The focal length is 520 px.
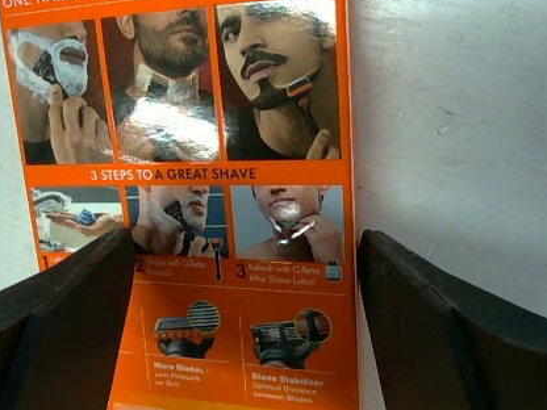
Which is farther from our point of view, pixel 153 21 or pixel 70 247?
pixel 70 247

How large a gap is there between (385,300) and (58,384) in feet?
0.233

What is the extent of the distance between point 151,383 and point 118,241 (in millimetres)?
51

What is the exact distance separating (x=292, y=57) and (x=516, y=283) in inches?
3.59

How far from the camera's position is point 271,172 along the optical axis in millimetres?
131

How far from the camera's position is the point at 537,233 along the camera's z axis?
147 millimetres

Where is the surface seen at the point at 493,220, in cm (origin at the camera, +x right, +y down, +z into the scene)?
(6.2, 0.4, 14.9)

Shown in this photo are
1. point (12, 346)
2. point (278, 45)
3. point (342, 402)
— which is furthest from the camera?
point (342, 402)

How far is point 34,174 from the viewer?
0.493 ft

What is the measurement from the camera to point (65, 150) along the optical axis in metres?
0.145

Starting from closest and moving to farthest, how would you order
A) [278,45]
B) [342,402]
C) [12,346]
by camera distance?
[12,346], [278,45], [342,402]

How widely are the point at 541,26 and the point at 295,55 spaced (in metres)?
0.065

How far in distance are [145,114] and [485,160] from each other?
9.4 cm

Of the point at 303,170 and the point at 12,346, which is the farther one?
the point at 303,170

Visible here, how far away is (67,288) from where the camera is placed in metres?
0.097

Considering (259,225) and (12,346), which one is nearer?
(12,346)

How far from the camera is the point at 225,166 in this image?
0.134 metres

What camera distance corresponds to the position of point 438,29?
13.8 centimetres

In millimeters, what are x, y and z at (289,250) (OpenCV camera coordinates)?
(4, 12, 135)

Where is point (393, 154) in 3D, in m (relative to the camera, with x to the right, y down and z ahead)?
(0.034, -0.015, 0.150)

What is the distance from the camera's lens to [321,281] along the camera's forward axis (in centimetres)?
13.6

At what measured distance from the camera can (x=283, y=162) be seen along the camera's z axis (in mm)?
130
